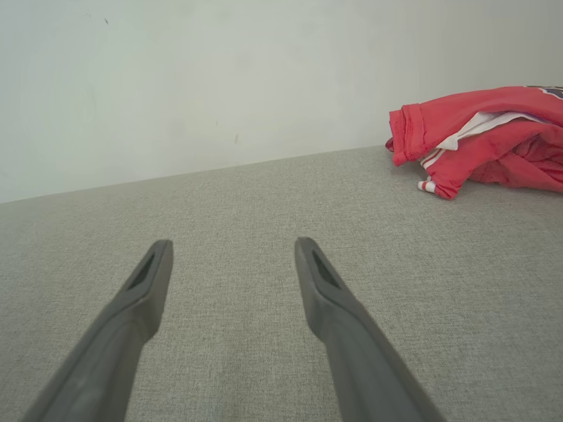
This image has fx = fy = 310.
<question>Tell me how far into the scene the garment @ column 520, row 141 sits, measured from the camera. (Unit: meters) Answer in a sentence.</question>
<answer>That's 0.286 meters.</answer>
<question>Say whether the spot at pixel column 15, row 248 is located less than 0.7 meters from the camera that shot this.</question>
<answer>Yes</answer>
<question>What's the z-distance of the spot at pixel column 411, row 146 from the camera? (Unit: meters) Tell me briefly.</question>
<answer>Roughly 0.341 meters.</answer>
<question>Let me know whether the spot at pixel column 500, row 357 is farther from the camera than 0.4 meters.</question>
<answer>No</answer>
<question>Which one is closer to the lens, the spot at pixel column 196, row 152 or the spot at pixel column 487, row 188, in this image? Answer in a sentence.</question>
<answer>It looks like the spot at pixel column 487, row 188 is nearer.</answer>
<question>Find the depth of the spot at pixel column 283, row 82. (Unit: meters) Answer in a sentence.</question>
<answer>The spot at pixel column 283, row 82 sits about 0.600 meters away.</answer>
